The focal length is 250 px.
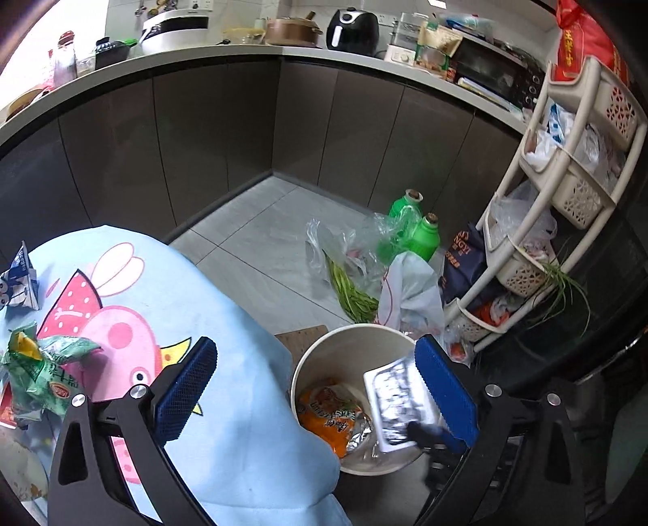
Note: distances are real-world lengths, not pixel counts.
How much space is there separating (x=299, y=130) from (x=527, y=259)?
3.753ft

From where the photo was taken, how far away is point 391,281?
0.755m

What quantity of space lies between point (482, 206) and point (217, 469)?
119.8cm

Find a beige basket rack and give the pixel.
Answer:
(567,194)

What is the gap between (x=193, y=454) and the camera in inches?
4.75

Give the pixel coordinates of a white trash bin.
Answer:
[324, 352]

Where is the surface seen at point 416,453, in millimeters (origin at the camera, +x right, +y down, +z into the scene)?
(115, 213, 218)

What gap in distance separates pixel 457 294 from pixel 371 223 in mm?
388

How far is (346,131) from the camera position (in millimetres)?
1019

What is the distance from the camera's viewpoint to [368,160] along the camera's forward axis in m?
1.068

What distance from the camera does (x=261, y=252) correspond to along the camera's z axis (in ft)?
3.324

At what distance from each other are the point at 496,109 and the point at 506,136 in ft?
0.397

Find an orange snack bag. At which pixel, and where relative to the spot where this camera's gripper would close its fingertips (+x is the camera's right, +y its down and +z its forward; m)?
(330, 417), offset (0.023, 0.229, 0.268)

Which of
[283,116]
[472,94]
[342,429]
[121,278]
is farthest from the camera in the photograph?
[283,116]

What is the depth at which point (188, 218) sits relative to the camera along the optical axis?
99.7 cm

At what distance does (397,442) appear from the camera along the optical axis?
0.208 meters

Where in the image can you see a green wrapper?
(41, 364)

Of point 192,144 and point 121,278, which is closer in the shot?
point 121,278

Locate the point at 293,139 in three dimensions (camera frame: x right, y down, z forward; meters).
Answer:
(-0.132, -0.703, 1.184)

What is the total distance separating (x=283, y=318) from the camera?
2.749 feet

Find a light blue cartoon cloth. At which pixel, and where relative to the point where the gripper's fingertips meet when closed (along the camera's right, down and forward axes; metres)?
[227,344], offset (-0.070, 0.022, 0.049)

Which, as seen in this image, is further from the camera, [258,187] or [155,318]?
[258,187]
